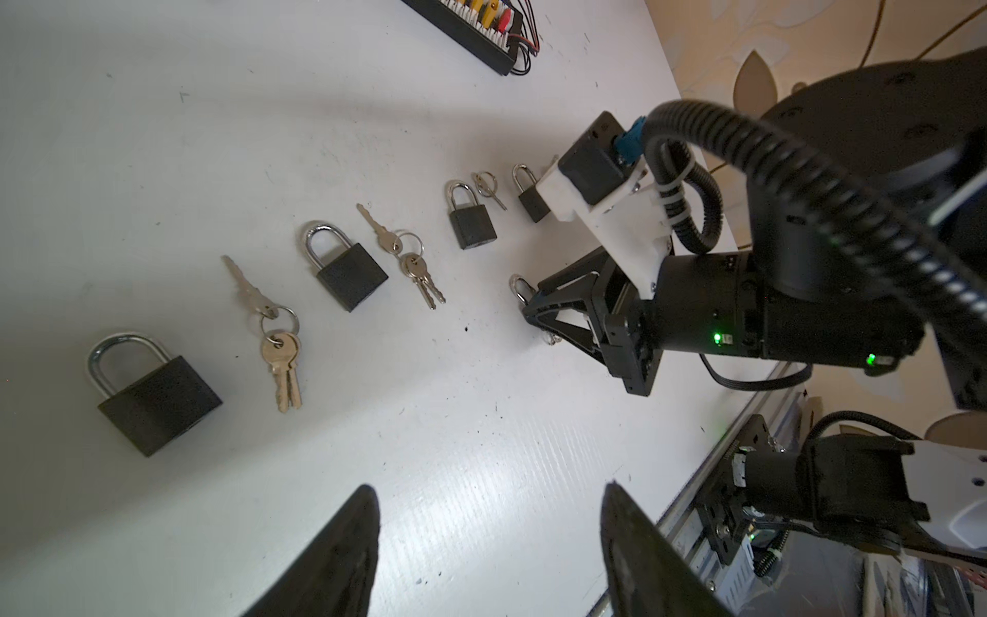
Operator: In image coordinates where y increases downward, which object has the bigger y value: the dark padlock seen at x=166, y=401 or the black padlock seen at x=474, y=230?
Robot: The dark padlock.
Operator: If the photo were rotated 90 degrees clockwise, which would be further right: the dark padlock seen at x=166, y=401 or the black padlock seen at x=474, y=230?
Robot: The black padlock.
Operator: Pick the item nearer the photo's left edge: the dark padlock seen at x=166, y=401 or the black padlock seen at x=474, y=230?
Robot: The dark padlock.
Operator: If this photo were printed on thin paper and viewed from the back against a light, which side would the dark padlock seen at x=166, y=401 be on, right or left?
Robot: Right.
